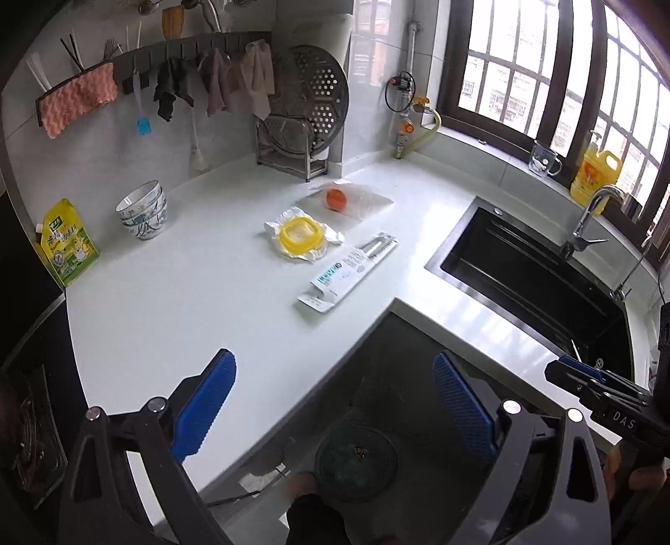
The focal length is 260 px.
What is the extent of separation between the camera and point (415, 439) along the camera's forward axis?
77.9cm

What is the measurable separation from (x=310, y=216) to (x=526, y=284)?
0.681 m

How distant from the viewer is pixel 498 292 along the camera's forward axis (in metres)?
0.691

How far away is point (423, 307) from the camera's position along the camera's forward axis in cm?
38.4

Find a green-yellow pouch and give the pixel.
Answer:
(69,243)

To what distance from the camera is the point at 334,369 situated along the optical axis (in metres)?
0.323

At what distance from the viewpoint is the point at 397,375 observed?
0.568 meters

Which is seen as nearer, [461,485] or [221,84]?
[221,84]

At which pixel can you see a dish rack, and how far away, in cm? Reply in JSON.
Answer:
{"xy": [306, 113], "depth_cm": 53.2}

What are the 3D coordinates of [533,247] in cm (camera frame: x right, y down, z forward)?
(57.7, -9.7, 57.9)

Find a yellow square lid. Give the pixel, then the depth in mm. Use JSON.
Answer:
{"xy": [300, 237], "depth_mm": 455}

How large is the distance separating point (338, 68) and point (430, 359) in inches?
24.76

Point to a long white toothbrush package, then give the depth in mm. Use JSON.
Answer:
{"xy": [350, 268], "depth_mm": 401}

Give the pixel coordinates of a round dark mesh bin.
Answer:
(356, 465)

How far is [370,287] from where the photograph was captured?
1.334 feet

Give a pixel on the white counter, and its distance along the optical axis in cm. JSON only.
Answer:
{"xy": [210, 302], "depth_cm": 36.5}

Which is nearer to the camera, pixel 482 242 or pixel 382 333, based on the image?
pixel 382 333

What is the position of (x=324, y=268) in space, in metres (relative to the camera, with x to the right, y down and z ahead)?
(-0.018, -0.021, 0.429)

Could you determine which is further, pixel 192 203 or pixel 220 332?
pixel 192 203

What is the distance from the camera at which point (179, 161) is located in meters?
0.520

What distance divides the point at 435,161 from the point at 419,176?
0.113 m

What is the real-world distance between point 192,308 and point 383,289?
30.4 cm

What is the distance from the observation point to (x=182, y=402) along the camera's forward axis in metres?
0.069
